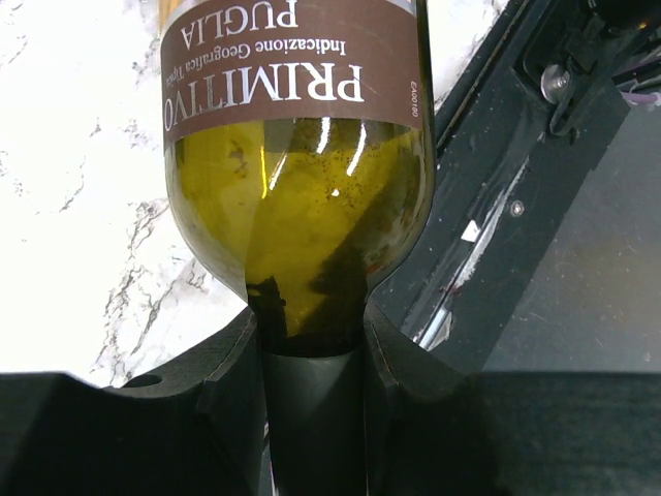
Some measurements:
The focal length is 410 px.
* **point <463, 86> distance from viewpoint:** 28.7 centimetres
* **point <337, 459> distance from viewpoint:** 10.7 centimetres
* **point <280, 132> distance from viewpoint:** 8.0 centimetres
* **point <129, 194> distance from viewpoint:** 22.1 centimetres
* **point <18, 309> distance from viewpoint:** 20.9 centimetres
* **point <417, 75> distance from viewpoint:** 9.3 centimetres
